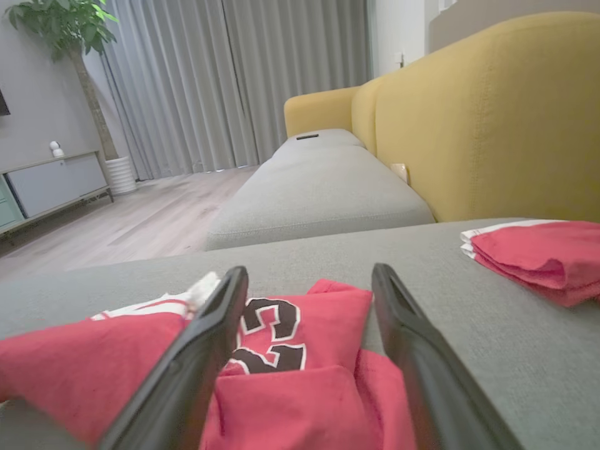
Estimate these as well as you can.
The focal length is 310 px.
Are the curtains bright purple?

No, they're grey.

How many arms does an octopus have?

Eight.

With pixel (x=288, y=161) as zero, what's the depth of pixel (x=42, y=104)? (in m)

Approx. 1.44 metres.

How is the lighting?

Bright and fairly even.

please estimate depth for the yellow backrest located at (x=499, y=112)
(in m)

Approx. 0.54 metres.

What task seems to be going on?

Folding or handling clothes.

